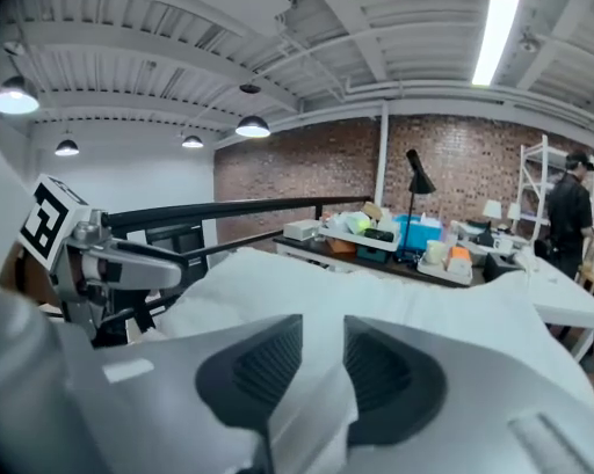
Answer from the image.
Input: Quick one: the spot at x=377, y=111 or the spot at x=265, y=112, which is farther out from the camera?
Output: The spot at x=265, y=112, I'd say.
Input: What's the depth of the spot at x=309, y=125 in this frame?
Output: I'd estimate 10.5 feet.
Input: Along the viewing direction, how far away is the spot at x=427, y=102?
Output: Roughly 5.8 feet from the viewpoint.
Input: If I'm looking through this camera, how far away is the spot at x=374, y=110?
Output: Estimated at 7.6 feet.
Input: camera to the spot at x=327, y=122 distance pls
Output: About 9.6 feet from the camera.
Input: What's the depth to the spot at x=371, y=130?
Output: 8.1 feet from the camera.
